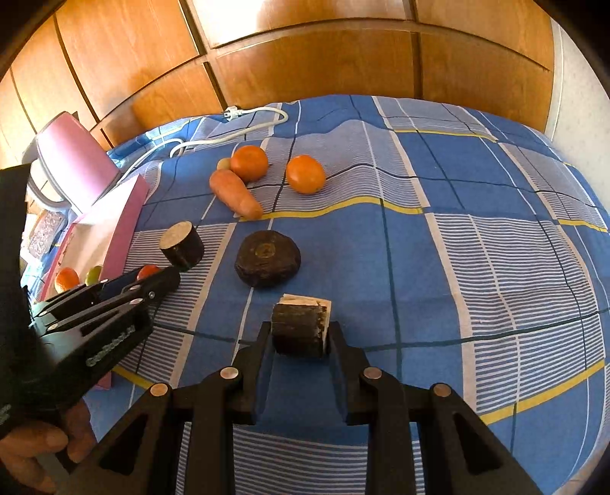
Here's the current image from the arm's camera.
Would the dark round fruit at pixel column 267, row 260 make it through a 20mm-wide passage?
No
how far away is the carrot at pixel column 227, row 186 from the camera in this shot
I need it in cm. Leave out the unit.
20.5
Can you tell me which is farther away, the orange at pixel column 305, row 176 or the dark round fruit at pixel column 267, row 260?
orange
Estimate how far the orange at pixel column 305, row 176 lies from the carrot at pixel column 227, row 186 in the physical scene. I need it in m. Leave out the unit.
0.075
